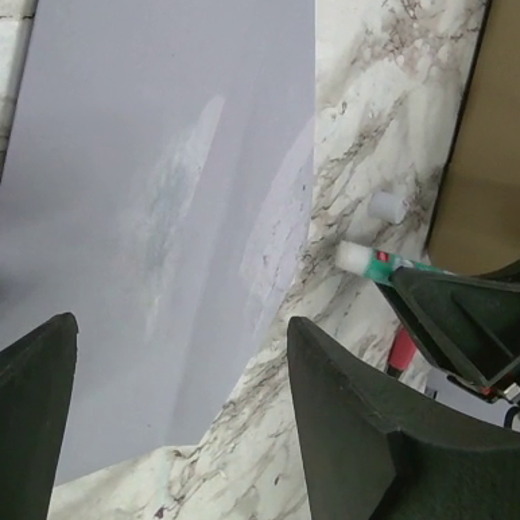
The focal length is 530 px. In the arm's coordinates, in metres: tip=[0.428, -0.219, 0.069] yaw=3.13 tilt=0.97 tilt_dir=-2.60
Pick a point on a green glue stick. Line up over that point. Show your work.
Green glue stick: at (360, 260)
Spot straight below the gripper: (65, 277)
Offset right in the image ≈ 0.200 m
Offset up in the image ≈ -0.058 m (measured parallel to the ground, though from here the point appears above the landing spot)
Image right, in the arm's axes = (cos(yaw), sin(yaw)) = (cos(3.13), sin(3.13)) = (-1.000, 0.012)
Image up, in the arm's axes = (-sin(yaw), cos(yaw)) = (-0.012, -1.000)
Move = offset right × image right + offset up × image up = 0.200 × (-1.000, 0.012) + (-0.058) × (-0.012, -1.000) = (-0.199, 0.060) m
Goal = tip + move = (0.428, -0.219) + (-0.199, 0.060) = (0.229, -0.159) m
Distance to move = √((-0.199)² + 0.060²) = 0.208 m
Lined up already (within 0.02 m)? 0.208 ≥ 0.02, so no
